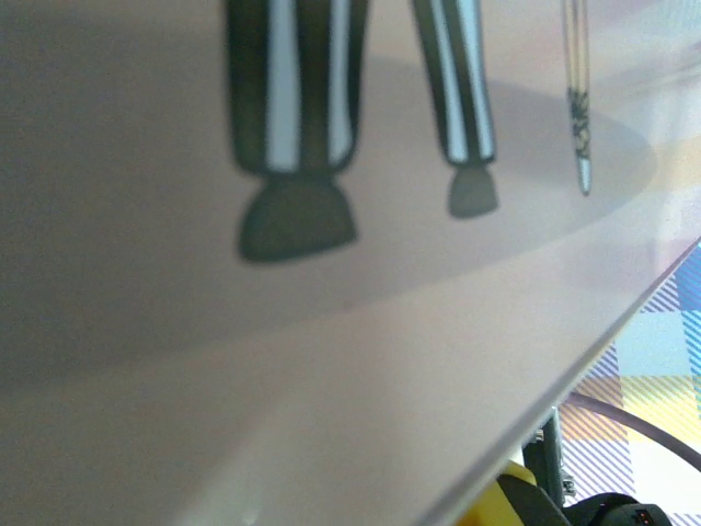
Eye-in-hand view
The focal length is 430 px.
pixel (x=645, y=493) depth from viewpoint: 56.3 cm
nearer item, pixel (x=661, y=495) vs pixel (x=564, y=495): pixel (x=564, y=495)
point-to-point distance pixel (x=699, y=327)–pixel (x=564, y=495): 32.8 cm
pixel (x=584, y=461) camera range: 59.0 cm
